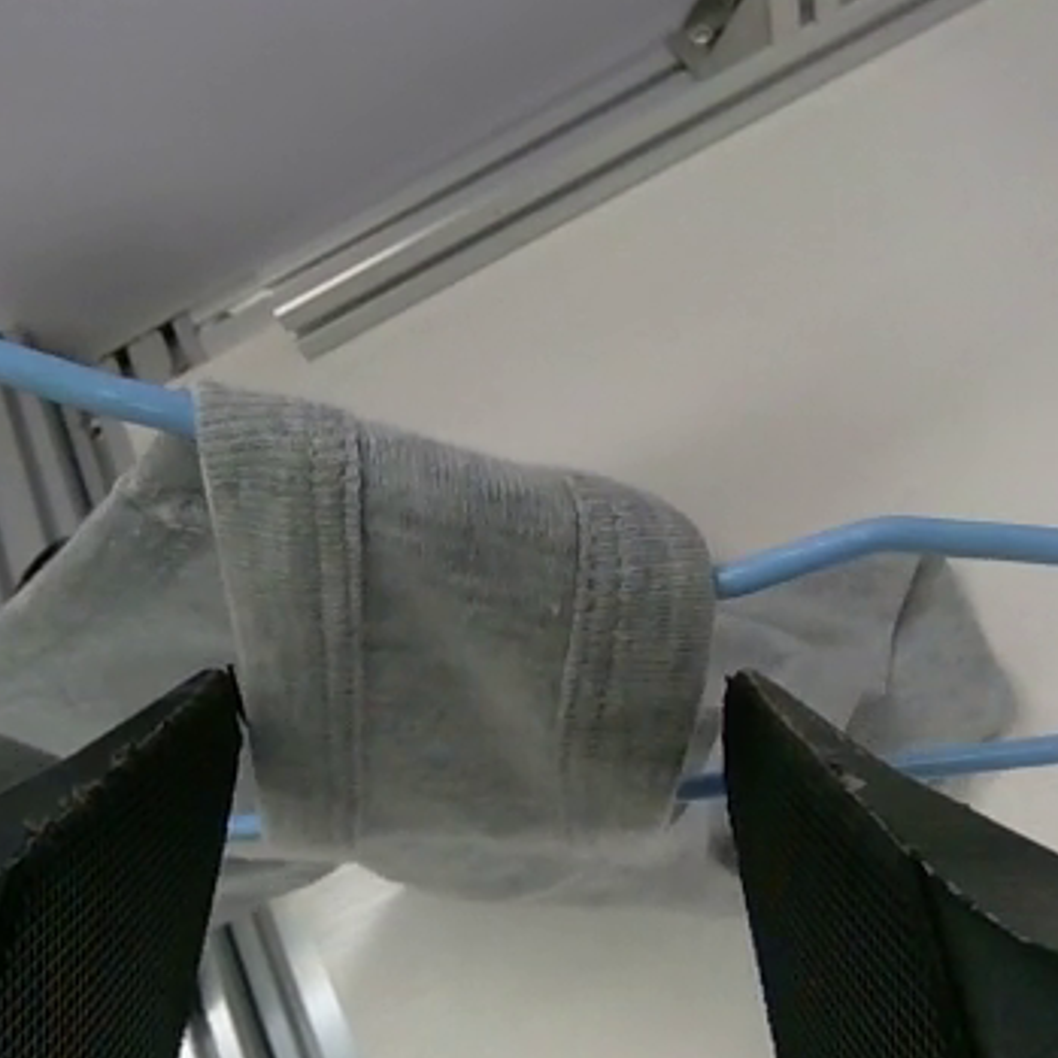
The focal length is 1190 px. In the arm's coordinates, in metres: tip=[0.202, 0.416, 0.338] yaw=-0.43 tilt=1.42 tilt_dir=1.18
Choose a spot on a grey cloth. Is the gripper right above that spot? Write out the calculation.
Grey cloth: at (480, 647)
Where the gripper would land: (473, 695)
Error right in the picture ≈ 0.004 m
Error up in the picture ≈ 0.000 m
Picture right, in the arm's axes = (cos(yaw), sin(yaw)) = (cos(-0.43), sin(-0.43)) = (0.909, -0.417)
Picture up, in the arm's axes = (-sin(yaw), cos(yaw)) = (0.417, 0.909)
Move = error right * picture right + error up * picture up = 0.004 * (0.909, -0.417) + 0.000 * (0.417, 0.909) = (0.004, -0.002) m
Target = tip + move = (0.202, 0.416) + (0.004, -0.002) = (0.206, 0.414) m
Distance to move = sqrt(0.004^2 + (-0.002)^2) = 0.004 m
Lined up (within 0.02 m)? 0.004 < 0.02, so yes
